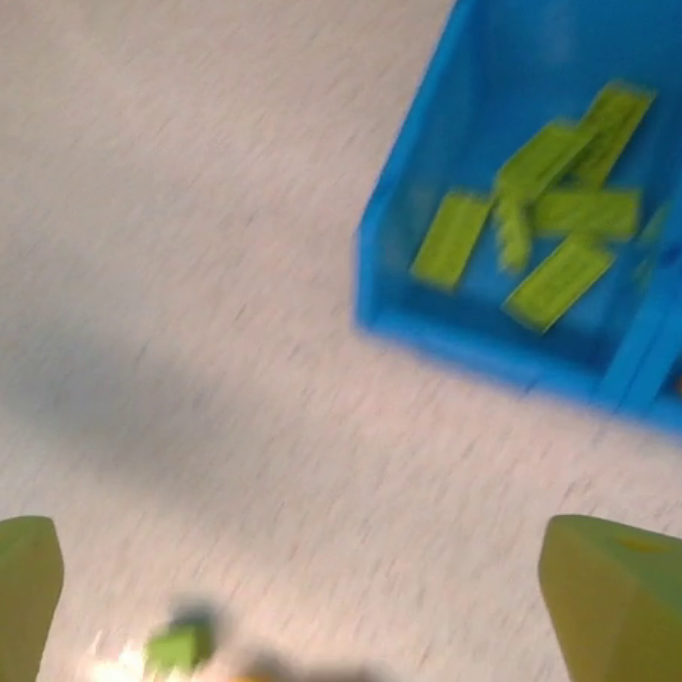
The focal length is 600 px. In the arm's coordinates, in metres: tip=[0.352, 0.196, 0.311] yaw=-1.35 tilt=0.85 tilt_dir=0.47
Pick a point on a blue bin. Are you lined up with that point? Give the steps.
Blue bin: pixel (543, 28)
Where the gripper would land if it went straight down: (432, 543)
Error right in the image ≈ 0.103 m
Error up in the image ≈ 0.311 m
Image right, in the arm's axes = (cos(yaw), sin(yaw)) = (cos(-1.35), sin(-1.35)) = (0.219, -0.976)
Image up, in the arm's axes = (-sin(yaw), cos(yaw)) = (0.976, 0.219)
Move = error right × image right + error up × image up = 0.103 × (0.219, -0.976) + 0.311 × (0.976, 0.219) = (0.326, -0.032) m
New position = tip + move = (0.352, 0.196) + (0.326, -0.032) = (0.678, 0.164) m
Distance to move = √(0.326² + (-0.032)²) = 0.328 m
Lined up (within 0.02 m)? 0.328 ≥ 0.02, so no
